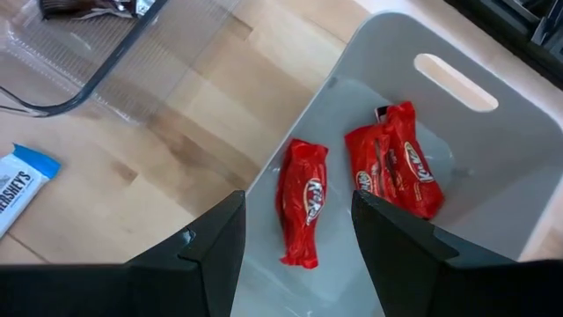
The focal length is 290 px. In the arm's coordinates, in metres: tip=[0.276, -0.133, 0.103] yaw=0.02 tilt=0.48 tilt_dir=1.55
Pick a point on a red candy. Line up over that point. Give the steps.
Red candy: pixel (302, 181)
Spot straight below the gripper: (294, 199)
Gap right in the picture ≈ 0.006 m
Gap up in the picture ≈ 0.012 m
Picture right, in the arm's axes = (cos(yaw), sin(yaw)) = (cos(0.02), sin(0.02)) = (1.000, 0.020)
Picture up, in the arm's axes = (-sin(yaw), cos(yaw)) = (-0.020, 1.000)
Move = gap right * picture right + gap up * picture up = 0.006 * (1.000, 0.020) + 0.012 * (-0.020, 1.000) = (0.006, 0.012) m
New position = tip + move = (0.276, -0.133) + (0.006, 0.012) = (0.282, -0.121) m
Length of the move = sqrt(0.006^2 + 0.012^2) = 0.013 m
Lined up already (within 0.02 m)? 0.013 < 0.02, so yes
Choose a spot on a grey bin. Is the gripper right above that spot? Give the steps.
Grey bin: pixel (493, 151)
Spot straight below the gripper: (294, 199)
Gap right in the picture ≈ 0.132 m
Gap up in the picture ≈ 0.032 m
Picture right, in the arm's axes = (cos(yaw), sin(yaw)) = (cos(0.02), sin(0.02)) = (1.000, 0.020)
Picture up, in the arm's axes = (-sin(yaw), cos(yaw)) = (-0.020, 1.000)
Move = gap right * picture right + gap up * picture up = 0.132 * (1.000, 0.020) + 0.032 * (-0.020, 1.000) = (0.131, 0.035) m
New position = tip + move = (0.276, -0.133) + (0.131, 0.035) = (0.407, -0.098) m
Length of the move = sqrt(0.131^2 + 0.035^2) = 0.136 m
Lined up (within 0.02 m)? 0.136 >= 0.02, so no
